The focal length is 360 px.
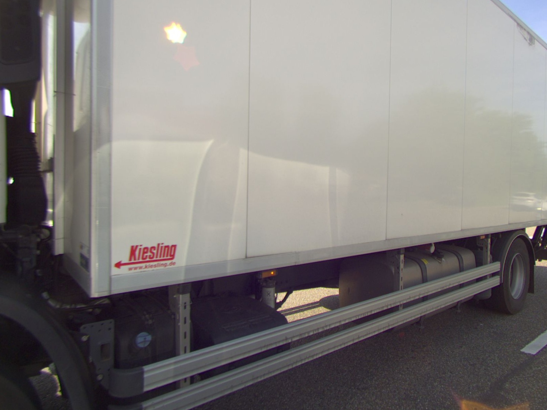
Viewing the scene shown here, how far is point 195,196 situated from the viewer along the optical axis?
170 centimetres

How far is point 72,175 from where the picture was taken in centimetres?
163

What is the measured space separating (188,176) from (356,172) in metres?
1.22

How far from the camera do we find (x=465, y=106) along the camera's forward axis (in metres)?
3.40

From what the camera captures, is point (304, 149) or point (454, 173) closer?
point (304, 149)

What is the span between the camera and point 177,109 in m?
1.59

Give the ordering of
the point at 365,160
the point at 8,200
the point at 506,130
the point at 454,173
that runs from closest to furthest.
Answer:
the point at 8,200
the point at 365,160
the point at 454,173
the point at 506,130

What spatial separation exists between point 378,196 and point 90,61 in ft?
6.48

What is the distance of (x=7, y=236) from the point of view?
5.37 feet

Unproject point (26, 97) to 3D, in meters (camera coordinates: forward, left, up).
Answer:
(1.65, 1.08, 0.46)

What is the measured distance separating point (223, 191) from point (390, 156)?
1.46 meters

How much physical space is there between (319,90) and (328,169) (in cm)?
46

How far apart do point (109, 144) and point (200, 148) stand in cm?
42

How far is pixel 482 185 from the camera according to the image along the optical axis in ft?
12.1

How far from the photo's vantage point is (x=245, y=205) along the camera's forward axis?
5.87 feet

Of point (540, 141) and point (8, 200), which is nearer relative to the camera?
point (8, 200)

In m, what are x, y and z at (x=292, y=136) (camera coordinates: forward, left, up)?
(2.00, -0.11, 0.37)

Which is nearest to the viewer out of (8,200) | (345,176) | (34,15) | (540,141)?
(34,15)

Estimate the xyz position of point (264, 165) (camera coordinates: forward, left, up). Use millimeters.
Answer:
(1900, 44, 197)

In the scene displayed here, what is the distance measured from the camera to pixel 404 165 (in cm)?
285

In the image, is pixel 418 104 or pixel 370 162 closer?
pixel 370 162

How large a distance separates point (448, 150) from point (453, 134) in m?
0.17

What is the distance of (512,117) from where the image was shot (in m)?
4.14
